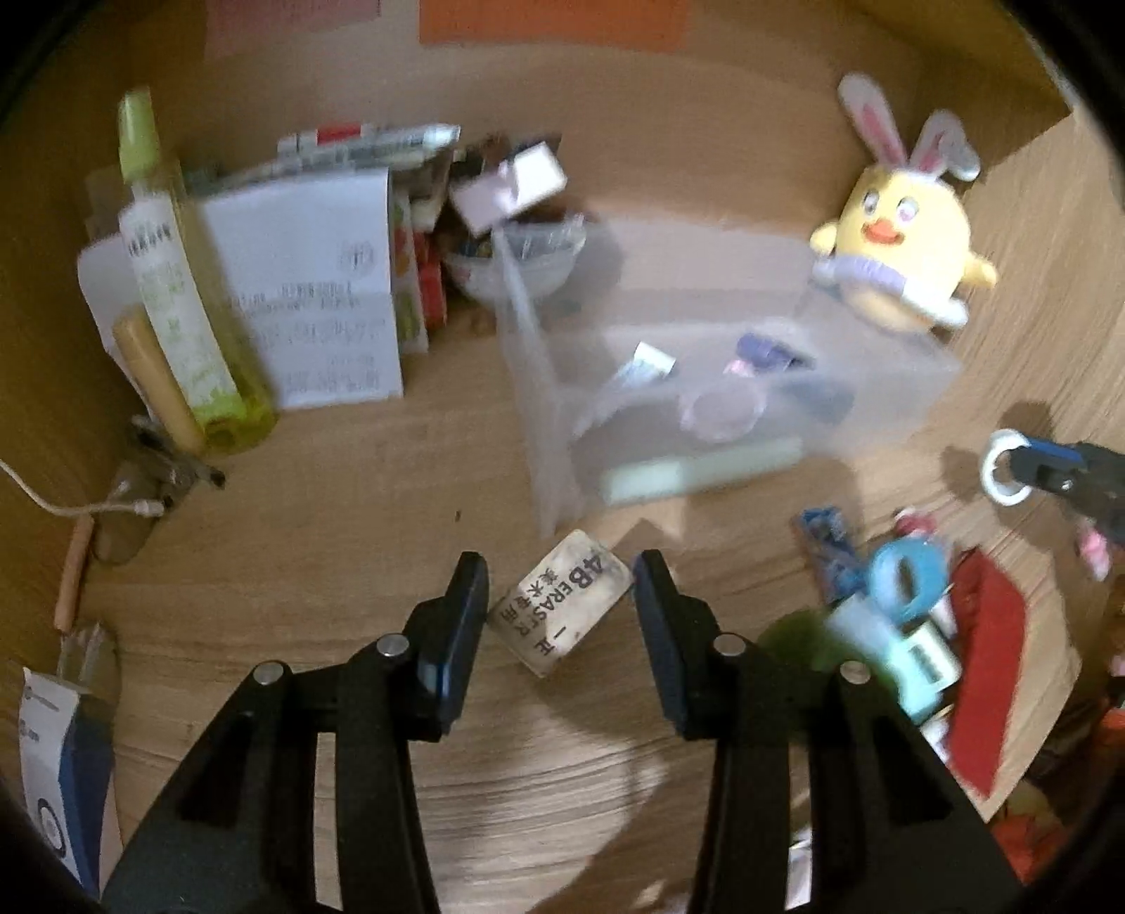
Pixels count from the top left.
The eraser has a depth from the camera of 12 cm.
